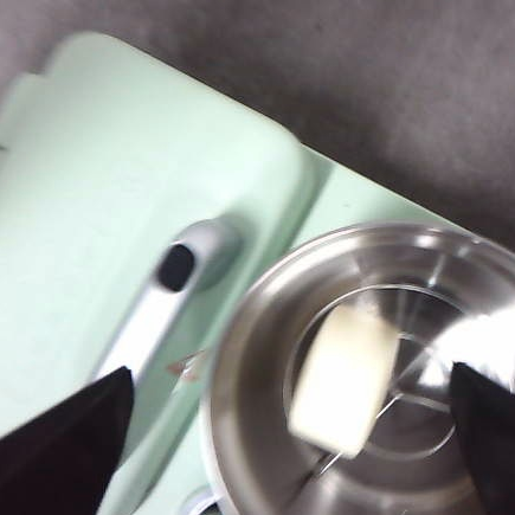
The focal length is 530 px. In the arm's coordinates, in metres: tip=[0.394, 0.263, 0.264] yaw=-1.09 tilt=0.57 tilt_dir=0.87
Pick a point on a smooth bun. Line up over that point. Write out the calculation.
Smooth bun: pixel (342, 379)
Spot straight below the gripper: (345, 362)
Error right in the picture ~ -0.001 m
Error up in the picture ~ -0.006 m
Picture right, in the arm's axes = (cos(yaw), sin(yaw)) = (cos(-1.09), sin(-1.09)) = (0.462, -0.887)
Picture up, in the arm's axes = (-sin(yaw), cos(yaw)) = (0.887, 0.462)
Move = error right * picture right + error up * picture up = -0.001 * (0.462, -0.887) + (-0.006) * (0.887, 0.462) = (-0.006, -0.002) m
Goal = tip + move = (0.394, 0.263) + (-0.006, -0.002) = (0.388, 0.261) m
Length of the move = sqrt((-0.006)**2 + (-0.002)**2) = 0.006 m
Already lined up (within 0.02 m)? 0.006 < 0.02, so yes
